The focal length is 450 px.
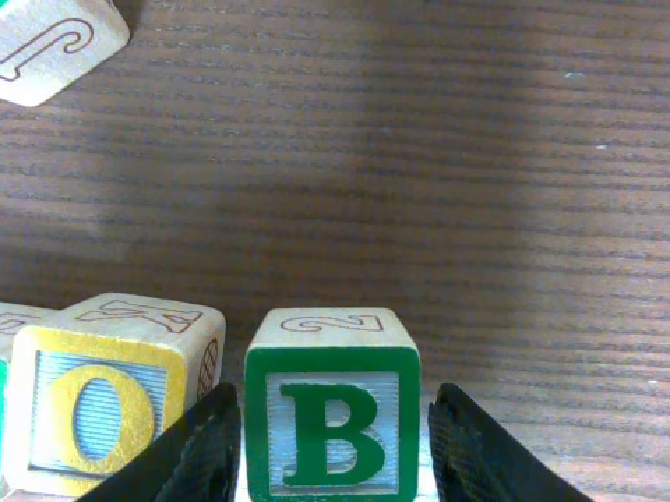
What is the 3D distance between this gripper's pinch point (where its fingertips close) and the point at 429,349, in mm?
29

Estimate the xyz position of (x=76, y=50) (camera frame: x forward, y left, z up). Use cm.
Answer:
(9.0, 5.2, 4.0)

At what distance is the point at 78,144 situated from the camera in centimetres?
10.1

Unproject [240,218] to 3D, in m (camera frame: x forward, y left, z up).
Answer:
(0.104, 0.022, 0.008)

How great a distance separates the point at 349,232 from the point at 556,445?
7.4cm

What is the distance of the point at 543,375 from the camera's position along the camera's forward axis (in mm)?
110

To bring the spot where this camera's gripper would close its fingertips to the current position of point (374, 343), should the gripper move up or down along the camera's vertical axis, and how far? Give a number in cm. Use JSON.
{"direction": "up", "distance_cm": 1.8}

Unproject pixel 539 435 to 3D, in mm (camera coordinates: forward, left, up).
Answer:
(111, -50, -46)

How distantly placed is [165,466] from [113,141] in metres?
0.072

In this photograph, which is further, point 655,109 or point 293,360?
point 655,109

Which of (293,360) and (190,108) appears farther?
(190,108)

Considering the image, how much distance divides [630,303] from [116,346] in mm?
112

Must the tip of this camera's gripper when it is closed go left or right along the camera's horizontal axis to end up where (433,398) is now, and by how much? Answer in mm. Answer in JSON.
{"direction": "right", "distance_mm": 26}

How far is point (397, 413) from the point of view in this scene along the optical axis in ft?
0.257

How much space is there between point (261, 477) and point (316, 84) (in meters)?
0.081

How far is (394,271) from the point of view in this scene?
4.18 inches

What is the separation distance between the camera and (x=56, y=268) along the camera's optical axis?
4.11 inches

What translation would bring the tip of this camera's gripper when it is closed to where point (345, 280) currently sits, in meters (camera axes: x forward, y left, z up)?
(0.011, -0.004, 0.027)

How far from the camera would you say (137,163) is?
0.335 feet

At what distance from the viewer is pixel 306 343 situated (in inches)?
3.10

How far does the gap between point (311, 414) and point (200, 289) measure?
0.143 feet

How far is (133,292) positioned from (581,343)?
0.352ft

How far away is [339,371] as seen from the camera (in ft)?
0.253

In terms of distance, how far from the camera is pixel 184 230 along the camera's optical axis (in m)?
0.104
